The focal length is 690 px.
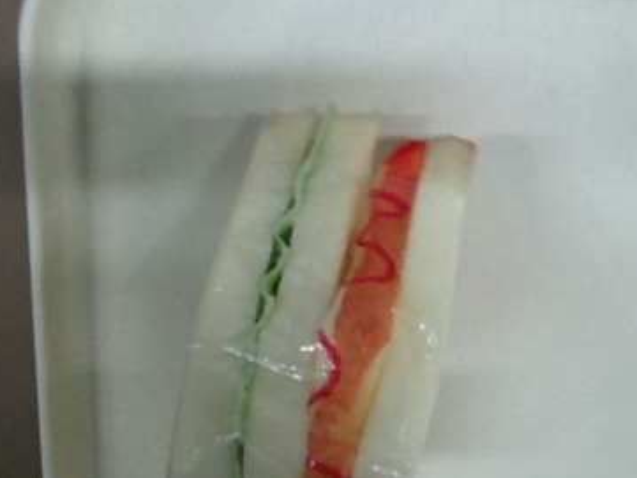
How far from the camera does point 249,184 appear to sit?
148mm

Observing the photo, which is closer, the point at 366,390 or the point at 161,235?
the point at 366,390

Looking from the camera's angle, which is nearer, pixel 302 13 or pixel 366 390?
pixel 366 390

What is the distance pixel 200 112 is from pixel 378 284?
0.258 feet

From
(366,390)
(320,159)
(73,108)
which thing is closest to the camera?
(366,390)

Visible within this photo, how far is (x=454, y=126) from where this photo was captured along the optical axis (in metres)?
0.18

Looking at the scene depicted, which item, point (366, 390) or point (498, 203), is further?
point (498, 203)

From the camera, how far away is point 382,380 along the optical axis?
0.407ft

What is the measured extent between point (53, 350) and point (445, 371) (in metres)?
0.11

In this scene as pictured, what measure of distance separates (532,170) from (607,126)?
0.078 feet

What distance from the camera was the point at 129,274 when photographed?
196 millimetres

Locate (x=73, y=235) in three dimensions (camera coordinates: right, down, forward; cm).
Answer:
(-6.5, -0.1, 19.1)

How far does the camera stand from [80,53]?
0.18 m

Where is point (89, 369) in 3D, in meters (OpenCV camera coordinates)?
(-0.065, 0.037, 0.204)

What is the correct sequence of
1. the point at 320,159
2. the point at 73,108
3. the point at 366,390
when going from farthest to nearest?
the point at 73,108 → the point at 320,159 → the point at 366,390

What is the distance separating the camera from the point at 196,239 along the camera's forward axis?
0.631ft

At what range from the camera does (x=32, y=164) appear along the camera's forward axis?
0.18m

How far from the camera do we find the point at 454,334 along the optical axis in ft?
0.65

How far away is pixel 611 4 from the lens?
0.555 ft

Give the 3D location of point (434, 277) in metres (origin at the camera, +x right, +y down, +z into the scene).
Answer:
(0.023, 0.008, 0.135)

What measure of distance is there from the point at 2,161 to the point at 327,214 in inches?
3.83

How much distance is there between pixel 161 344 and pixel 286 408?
90 millimetres

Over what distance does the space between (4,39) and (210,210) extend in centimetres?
6.7
